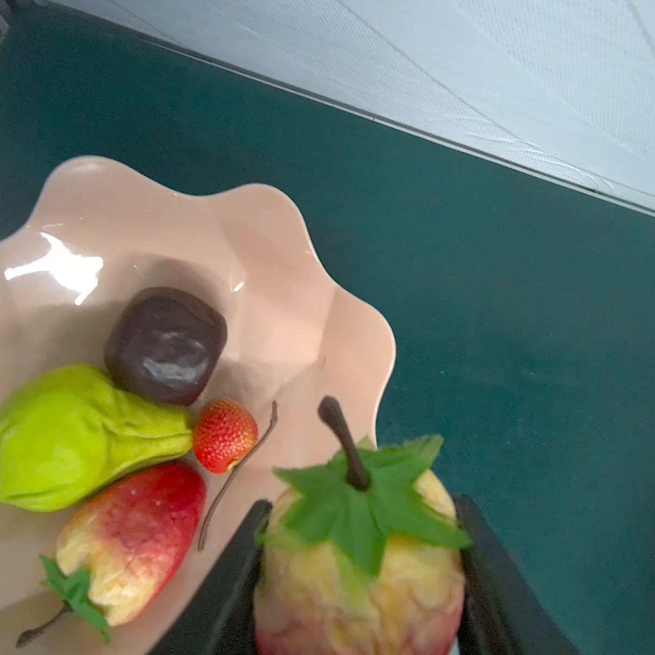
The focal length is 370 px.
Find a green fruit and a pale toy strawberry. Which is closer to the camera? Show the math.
Green fruit: pixel (79, 433), depth ≈ 16.7 cm
Pale toy strawberry: pixel (359, 588), depth ≈ 6.6 cm
Depths: 6.6 < 16.7
Answer: pale toy strawberry
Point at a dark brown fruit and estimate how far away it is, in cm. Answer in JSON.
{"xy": [166, 339], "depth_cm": 18.8}
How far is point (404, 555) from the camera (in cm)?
7.0
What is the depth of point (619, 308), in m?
0.336
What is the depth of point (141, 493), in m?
0.188
